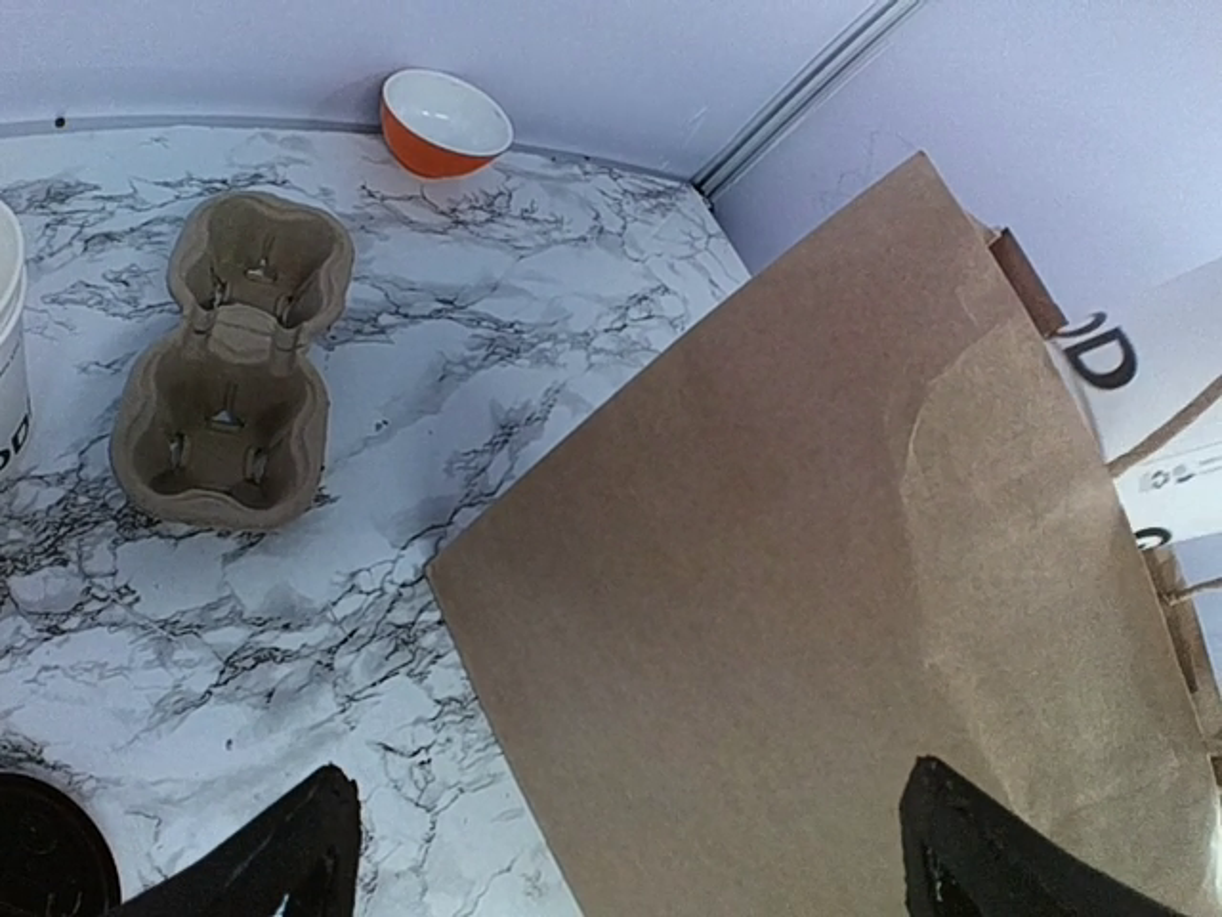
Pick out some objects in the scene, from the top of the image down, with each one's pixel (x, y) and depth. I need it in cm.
orange bowl: [436, 125], 49.1 cm
cardboard cup carrier: [220, 421], 29.7 cm
brown paper bag: [858, 522], 16.3 cm

